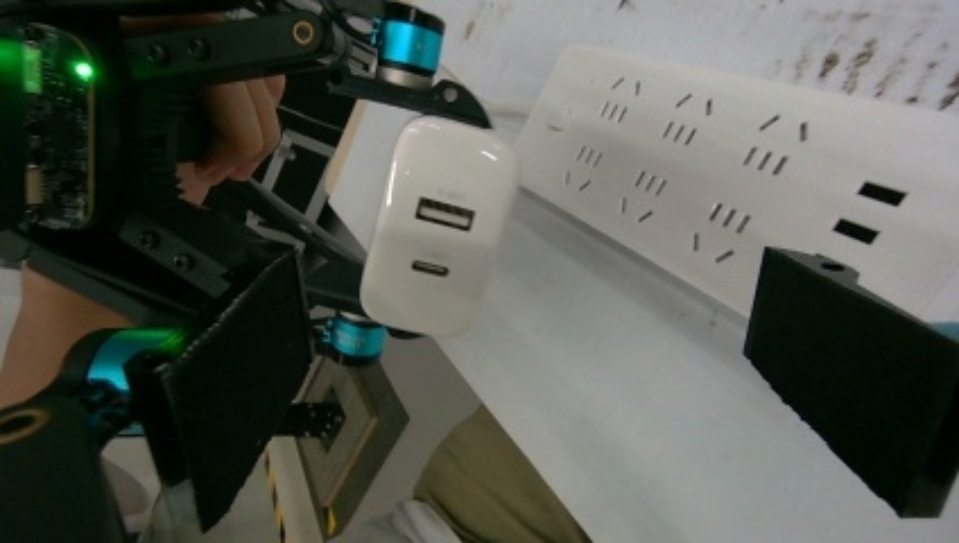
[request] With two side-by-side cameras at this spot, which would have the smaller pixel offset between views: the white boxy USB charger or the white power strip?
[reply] the white power strip
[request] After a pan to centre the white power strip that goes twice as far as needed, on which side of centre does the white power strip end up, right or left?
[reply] left
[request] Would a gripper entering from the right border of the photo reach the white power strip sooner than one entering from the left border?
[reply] yes
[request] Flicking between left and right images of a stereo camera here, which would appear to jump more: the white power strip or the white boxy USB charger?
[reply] the white boxy USB charger
